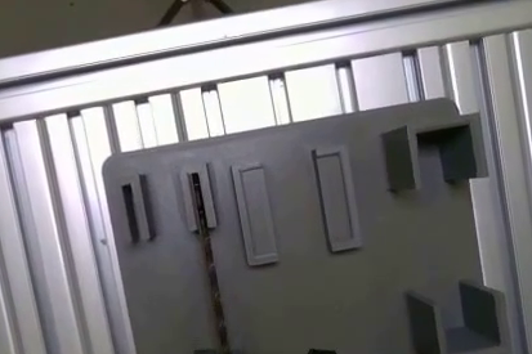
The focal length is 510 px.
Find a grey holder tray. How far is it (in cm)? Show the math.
Location: (340, 216)
Endpoints: (135, 334), (480, 274)
Size in pixels = √((480 - 135)² + (334 - 274)²) = 350 px
Actual size ≈ 20.4 cm
Depth = focal length · actual size / size in pixels = 510 · 20.4 / 350 = 29.7 cm
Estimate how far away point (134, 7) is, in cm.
102.6
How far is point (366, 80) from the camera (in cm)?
29.4
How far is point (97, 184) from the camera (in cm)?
29.7
